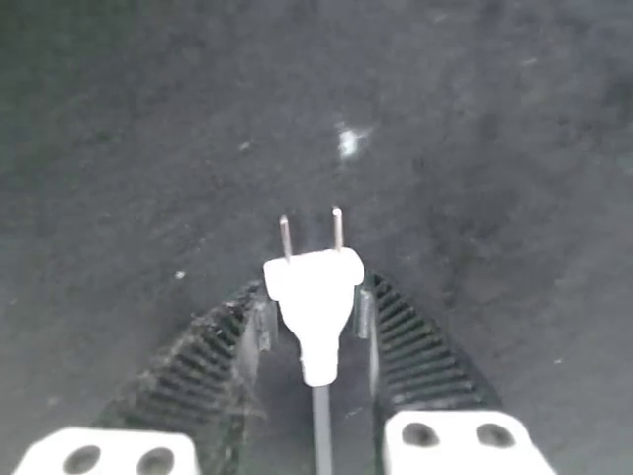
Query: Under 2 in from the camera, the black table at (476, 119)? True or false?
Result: False
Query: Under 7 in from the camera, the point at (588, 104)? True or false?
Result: True
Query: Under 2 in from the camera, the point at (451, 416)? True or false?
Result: False
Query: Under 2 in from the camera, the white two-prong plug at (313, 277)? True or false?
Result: False
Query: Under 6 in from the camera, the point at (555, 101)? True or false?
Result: True
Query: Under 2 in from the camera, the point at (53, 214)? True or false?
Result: False
